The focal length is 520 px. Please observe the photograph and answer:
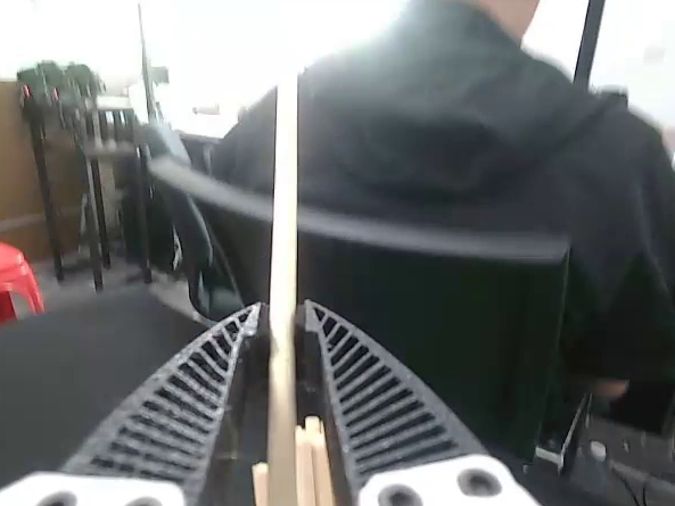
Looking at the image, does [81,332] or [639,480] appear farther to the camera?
[639,480]

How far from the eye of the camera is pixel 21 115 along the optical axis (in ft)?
3.531

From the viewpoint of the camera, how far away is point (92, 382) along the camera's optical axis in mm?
419

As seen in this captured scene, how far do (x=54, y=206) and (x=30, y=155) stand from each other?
0.118m

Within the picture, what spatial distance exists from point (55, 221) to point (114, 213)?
0.136m

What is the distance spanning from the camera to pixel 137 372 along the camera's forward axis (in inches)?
17.21

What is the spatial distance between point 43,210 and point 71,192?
0.255 feet

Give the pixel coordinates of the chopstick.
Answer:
[285, 201]

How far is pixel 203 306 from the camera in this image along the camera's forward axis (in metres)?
0.723

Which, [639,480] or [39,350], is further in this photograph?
[639,480]

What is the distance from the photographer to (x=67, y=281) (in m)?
1.133

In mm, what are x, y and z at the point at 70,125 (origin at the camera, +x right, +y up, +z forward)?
(-563, 269, 1079)

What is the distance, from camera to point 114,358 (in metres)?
0.451

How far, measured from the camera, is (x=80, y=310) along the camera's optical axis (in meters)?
0.520

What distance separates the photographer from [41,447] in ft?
1.166

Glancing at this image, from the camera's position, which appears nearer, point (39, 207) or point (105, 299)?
point (105, 299)

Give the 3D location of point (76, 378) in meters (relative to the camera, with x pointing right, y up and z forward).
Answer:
(-0.215, -0.103, 0.424)

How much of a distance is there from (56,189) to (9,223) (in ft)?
0.403
